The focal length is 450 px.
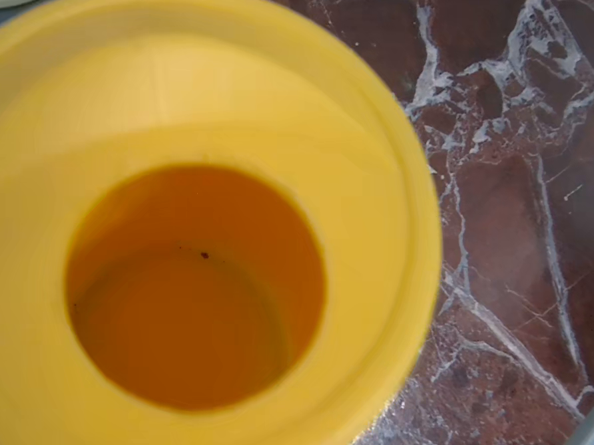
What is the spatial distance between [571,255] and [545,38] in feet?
0.434

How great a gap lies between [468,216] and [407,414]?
4.20 inches

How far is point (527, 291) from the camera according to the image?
267 millimetres

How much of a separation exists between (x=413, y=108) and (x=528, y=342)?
13.2 cm

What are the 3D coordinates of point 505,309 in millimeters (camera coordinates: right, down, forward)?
(106, 45, 258)

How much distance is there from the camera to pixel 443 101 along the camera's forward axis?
0.931 ft

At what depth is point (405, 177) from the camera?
0.260 ft

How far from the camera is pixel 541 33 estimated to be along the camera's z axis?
33.0 centimetres

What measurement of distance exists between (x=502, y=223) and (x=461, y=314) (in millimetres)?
58

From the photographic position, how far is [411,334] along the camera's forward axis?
6.8 centimetres

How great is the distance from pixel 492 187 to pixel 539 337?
0.080 meters

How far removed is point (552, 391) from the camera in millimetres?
255

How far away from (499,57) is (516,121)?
0.039 metres

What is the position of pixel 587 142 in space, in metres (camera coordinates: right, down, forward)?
(0.169, -0.042, 0.317)

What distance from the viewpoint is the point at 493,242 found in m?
0.268

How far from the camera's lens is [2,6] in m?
0.184

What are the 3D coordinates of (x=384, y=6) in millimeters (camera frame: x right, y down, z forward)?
(46, -115, 288)

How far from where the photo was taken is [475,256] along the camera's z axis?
0.261m
